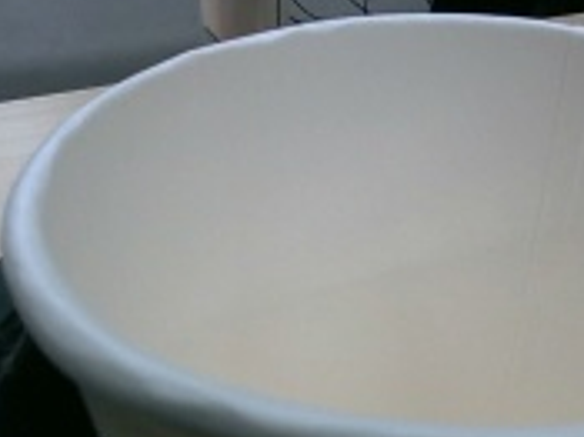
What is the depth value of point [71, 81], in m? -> Close to 1.760 m.
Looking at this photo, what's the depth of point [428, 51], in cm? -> Estimated at 12.1 cm.
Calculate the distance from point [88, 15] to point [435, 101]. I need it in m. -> Roughly 2.148 m.
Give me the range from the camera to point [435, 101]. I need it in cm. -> Roughly 12.1 cm.
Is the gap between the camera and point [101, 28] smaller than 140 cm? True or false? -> False.
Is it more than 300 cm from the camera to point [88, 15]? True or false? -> False.
